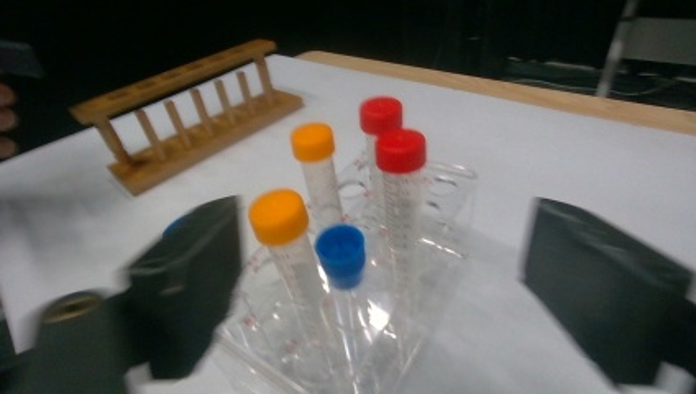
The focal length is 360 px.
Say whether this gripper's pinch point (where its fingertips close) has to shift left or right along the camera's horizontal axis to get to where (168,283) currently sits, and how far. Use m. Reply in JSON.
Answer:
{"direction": "left", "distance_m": 0.039}

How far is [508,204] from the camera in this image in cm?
28.9

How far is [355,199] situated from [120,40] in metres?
0.983

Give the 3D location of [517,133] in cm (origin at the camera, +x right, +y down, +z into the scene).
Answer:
(17.8, -6.6, 37.2)

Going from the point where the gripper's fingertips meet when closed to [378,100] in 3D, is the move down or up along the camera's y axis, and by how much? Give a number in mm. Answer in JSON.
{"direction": "up", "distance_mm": 53}

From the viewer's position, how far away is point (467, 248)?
259 millimetres

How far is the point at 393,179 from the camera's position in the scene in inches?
5.81

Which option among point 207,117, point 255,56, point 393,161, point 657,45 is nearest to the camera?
point 393,161

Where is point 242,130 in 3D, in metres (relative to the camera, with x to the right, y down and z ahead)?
(-0.128, -0.080, 0.435)

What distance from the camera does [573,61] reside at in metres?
1.946

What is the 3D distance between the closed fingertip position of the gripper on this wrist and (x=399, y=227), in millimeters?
55

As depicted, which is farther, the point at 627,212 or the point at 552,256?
the point at 627,212

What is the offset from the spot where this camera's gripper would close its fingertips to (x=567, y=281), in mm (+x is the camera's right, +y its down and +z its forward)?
(38, 11, -37)

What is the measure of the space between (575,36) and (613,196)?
2066 millimetres

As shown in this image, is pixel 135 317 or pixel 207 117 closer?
pixel 135 317

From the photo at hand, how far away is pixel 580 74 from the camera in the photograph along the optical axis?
188.6cm

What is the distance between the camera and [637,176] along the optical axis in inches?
11.64

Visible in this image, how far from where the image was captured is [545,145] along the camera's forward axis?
1.145ft

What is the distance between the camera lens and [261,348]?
142 mm

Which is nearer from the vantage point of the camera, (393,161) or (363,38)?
(393,161)

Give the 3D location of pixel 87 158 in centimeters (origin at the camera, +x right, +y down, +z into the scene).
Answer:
(-33.2, -4.9, 45.3)

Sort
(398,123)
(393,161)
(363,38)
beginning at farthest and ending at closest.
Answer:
1. (363,38)
2. (398,123)
3. (393,161)

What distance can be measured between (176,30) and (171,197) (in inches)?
34.42

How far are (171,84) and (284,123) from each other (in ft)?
0.447

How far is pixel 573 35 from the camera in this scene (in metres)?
1.880

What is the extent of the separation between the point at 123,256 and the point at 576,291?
0.327 meters

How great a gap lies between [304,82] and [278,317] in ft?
1.575
